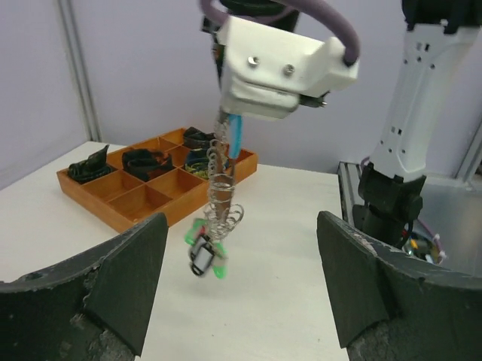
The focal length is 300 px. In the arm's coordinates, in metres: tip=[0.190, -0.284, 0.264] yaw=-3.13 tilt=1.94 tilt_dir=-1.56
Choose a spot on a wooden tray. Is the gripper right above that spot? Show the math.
Wooden tray: pixel (129, 195)
Going straight down, the gripper lands: below the image
Offset right in the image ≈ -0.208 m
Offset up in the image ≈ 0.341 m
Image right, in the arm's axes = (cos(yaw), sin(yaw)) = (cos(-3.13), sin(-3.13)) = (-1.000, -0.012)
Image up, in the arm's axes = (-sin(yaw), cos(yaw)) = (0.012, -1.000)
Move = offset right × image right + offset up × image up = -0.208 × (-1.000, -0.012) + 0.341 × (0.012, -1.000) = (0.212, -0.339) m
New position = tip + move = (0.190, -0.284) + (0.212, -0.339) = (0.402, -0.623) m
Length of the move = √(0.212² + (-0.339)²) = 0.400 m
Lined up (within 0.02 m)? 0.400 ≥ 0.02, so no
